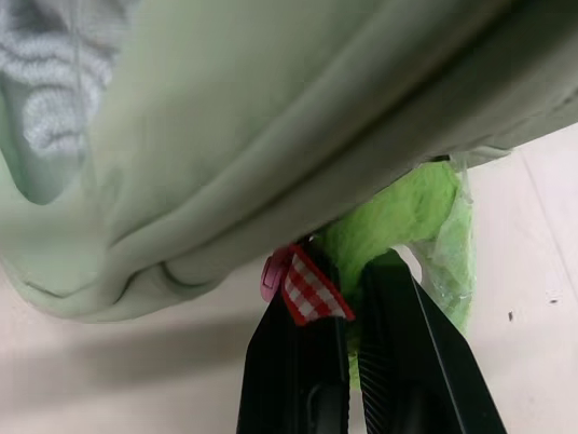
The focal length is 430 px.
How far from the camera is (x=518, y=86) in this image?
6.0 cm

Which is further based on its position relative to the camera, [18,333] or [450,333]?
[18,333]

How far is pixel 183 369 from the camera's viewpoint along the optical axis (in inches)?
4.80

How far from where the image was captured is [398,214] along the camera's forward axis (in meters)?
0.078

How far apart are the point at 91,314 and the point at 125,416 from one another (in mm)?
29

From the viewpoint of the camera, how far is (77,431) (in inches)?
4.40

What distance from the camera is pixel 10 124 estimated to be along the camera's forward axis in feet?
0.340

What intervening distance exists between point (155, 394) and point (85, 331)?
2.6 centimetres

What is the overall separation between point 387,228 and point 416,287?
0.012m

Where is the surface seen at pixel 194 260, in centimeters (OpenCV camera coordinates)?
(-1.9, 0.9, 8.8)

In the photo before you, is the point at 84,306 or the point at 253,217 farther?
the point at 84,306

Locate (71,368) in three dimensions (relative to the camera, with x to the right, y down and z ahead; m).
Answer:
(-0.056, 0.039, 0.112)

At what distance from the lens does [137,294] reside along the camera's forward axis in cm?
10.8

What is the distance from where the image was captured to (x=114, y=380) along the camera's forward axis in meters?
0.116

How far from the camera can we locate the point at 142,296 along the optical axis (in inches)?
4.36

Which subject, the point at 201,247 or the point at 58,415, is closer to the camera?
the point at 201,247

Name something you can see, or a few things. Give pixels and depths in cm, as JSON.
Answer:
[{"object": "green plush keychain", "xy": [407, 213], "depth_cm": 8.0}, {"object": "red-checked link", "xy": [306, 287], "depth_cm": 7.0}]

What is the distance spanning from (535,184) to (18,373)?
232 mm
